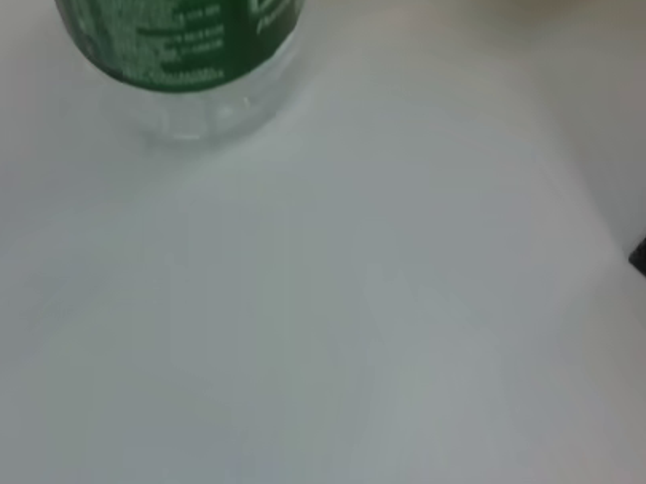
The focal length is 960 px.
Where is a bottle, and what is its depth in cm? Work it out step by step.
Position in the image: (190, 35)
Endpoints: (80, 48), (294, 48)
Span in the image = 294 − 80 = 214 px
Physical span ≈ 5.0 cm
Distance = focal length × physical span / span in the image = 960 × 5.0 / 214 = 22.4 cm
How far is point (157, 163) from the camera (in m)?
0.253
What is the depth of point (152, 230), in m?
0.247
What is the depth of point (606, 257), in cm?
23.8
